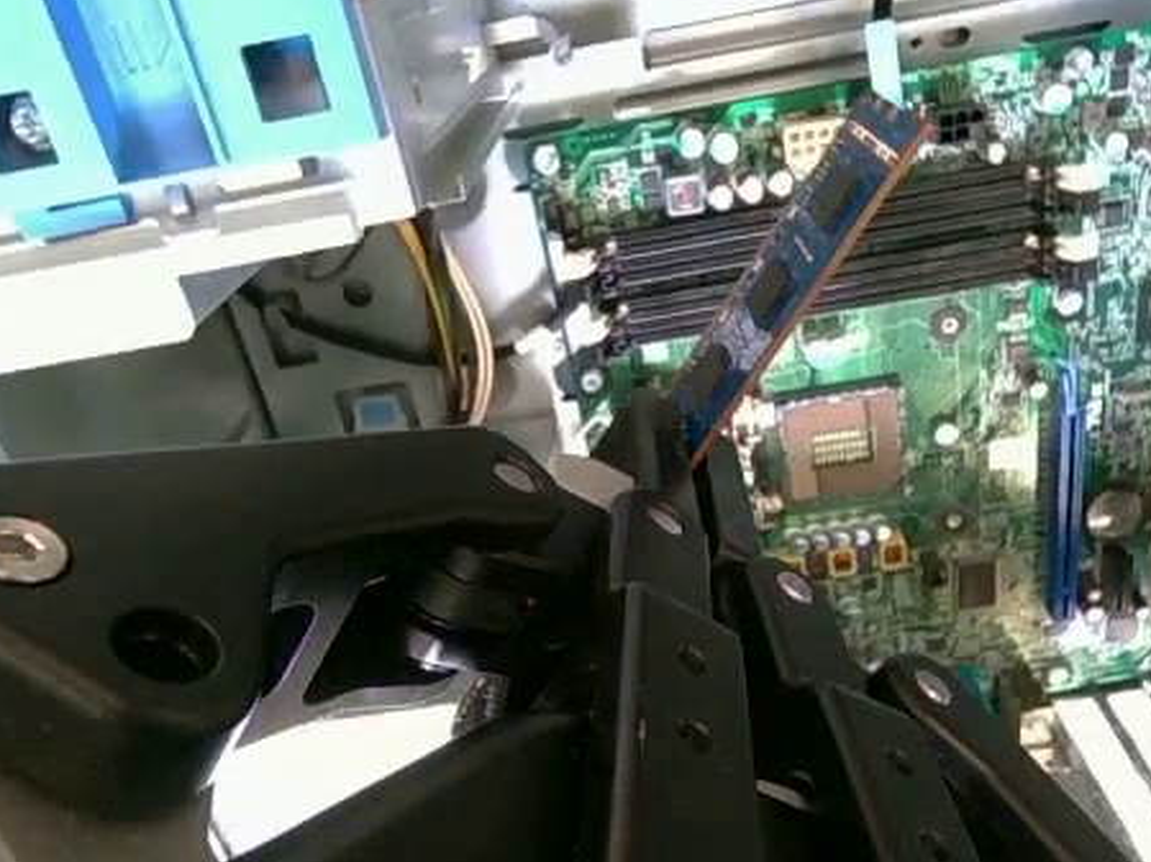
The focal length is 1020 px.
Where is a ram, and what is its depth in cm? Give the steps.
Position in the image: (798, 262)
Opposite edges: (687, 422), (900, 107)
Apparent size = √((900 − 687)² + (422 − 107)²) = 380 px
Actual size ≈ 5.3 cm
Depth = focal length × actual size / apparent size = 1020 × 5.3 / 380 = 14.2 cm
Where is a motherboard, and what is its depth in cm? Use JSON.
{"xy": [965, 391], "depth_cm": 34.2}
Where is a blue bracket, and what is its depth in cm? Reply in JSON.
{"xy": [121, 57], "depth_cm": 15.4}
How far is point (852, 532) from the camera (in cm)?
36.5
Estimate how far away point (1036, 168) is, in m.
0.301
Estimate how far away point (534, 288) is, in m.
0.331
